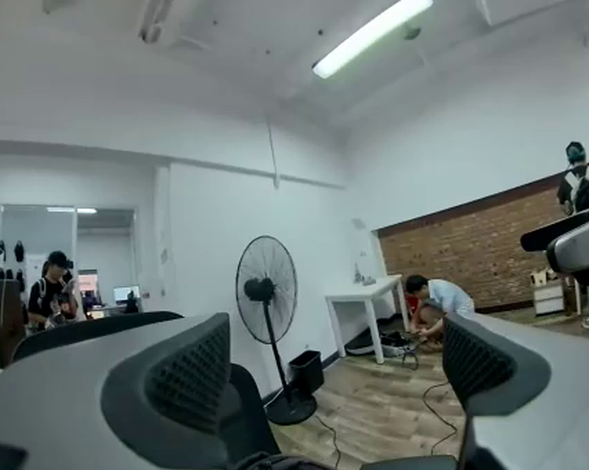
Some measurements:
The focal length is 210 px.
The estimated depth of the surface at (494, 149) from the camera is 1.6 metres.
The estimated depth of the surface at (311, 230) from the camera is 2.4 metres.
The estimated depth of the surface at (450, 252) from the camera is 2.2 metres.
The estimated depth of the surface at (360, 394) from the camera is 1.5 metres.
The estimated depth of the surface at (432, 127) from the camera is 2.1 metres.
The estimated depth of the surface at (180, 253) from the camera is 1.5 metres.
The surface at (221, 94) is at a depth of 1.9 metres.
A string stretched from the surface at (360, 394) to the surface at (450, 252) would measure 1.9 metres.
